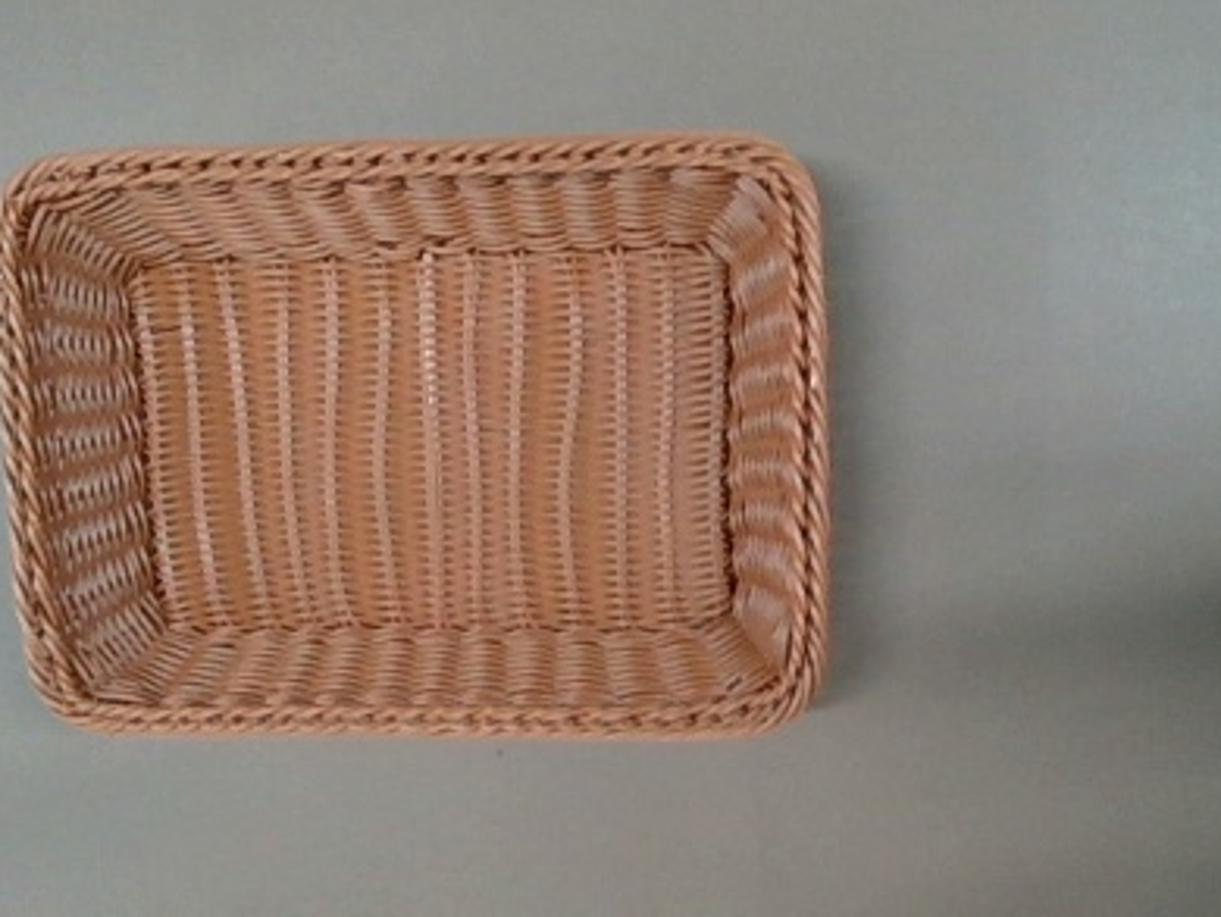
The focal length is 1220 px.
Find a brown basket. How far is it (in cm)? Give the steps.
Location: (411, 439)
Opposite edges: (9, 453), (826, 431)
Size in the image = √((826 − 9)² + (453 − 431)²) = 817 px
Physical size ≈ 34.3 cm
Distance from the camera = focal length × physical size / size in the image = 1220 × 34.3 / 817 = 51.2 cm
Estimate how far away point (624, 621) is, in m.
0.563
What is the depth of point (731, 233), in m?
0.520
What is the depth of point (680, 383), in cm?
54.7
